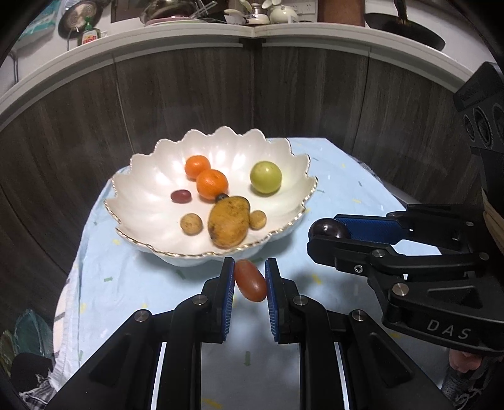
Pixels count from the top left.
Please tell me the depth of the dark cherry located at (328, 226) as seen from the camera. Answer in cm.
11.6 centimetres
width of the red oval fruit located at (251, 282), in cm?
1.6 centimetres
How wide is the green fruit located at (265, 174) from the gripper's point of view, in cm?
4.6 centimetres
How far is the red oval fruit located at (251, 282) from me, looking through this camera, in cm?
10.8 centimetres
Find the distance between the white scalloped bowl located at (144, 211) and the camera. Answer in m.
0.251 metres
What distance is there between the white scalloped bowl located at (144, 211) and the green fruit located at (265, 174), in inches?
7.2 inches
